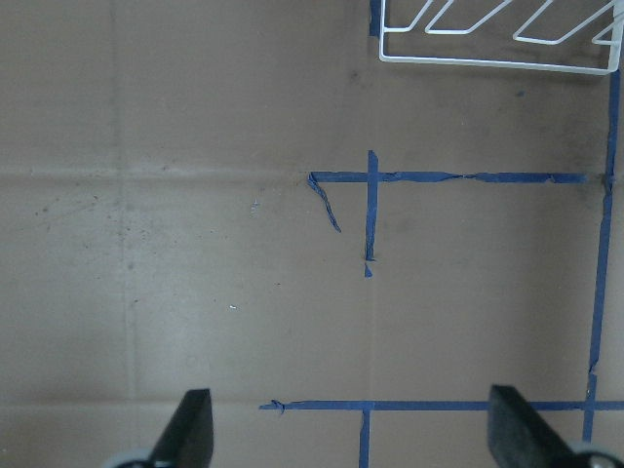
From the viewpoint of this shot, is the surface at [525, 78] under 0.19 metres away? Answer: No
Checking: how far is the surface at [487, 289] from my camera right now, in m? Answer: Around 0.467 metres
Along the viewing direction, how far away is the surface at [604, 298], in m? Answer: Around 0.468 metres
